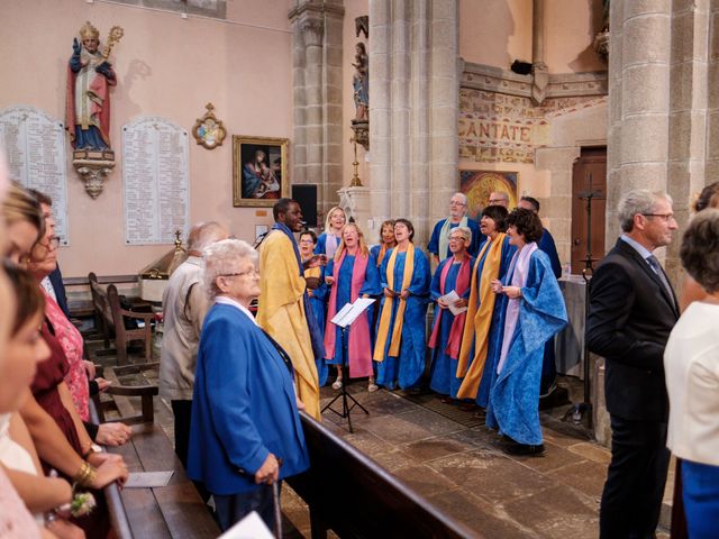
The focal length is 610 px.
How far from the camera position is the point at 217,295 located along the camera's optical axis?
2359mm

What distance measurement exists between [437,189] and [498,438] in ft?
9.83

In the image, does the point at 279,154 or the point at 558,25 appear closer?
the point at 558,25

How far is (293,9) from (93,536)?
10.4 metres

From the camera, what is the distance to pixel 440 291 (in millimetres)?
5590

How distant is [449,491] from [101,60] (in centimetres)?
833

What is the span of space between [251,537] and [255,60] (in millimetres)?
10614

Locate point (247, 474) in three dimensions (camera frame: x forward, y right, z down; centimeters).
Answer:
(224, -41, 75)

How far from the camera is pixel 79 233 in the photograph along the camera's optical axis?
9.50 m

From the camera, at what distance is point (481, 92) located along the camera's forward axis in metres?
7.38

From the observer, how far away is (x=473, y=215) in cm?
744

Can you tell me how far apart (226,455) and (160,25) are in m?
9.33

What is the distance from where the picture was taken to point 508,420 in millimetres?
4211

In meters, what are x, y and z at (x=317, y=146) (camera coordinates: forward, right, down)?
(10.89, -0.75, -2.20)

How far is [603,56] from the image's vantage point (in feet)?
25.2

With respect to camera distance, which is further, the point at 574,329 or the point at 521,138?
the point at 521,138

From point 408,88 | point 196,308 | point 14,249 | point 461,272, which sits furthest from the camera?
point 408,88

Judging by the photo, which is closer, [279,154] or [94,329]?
[94,329]

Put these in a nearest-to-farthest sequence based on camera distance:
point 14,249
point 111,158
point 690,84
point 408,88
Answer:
1. point 14,249
2. point 690,84
3. point 408,88
4. point 111,158

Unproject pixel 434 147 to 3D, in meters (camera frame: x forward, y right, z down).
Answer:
(6.62, 0.81, -1.32)

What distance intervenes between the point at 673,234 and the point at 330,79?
7967mm

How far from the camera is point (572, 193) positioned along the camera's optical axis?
26.6ft

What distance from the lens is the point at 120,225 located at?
9828 mm
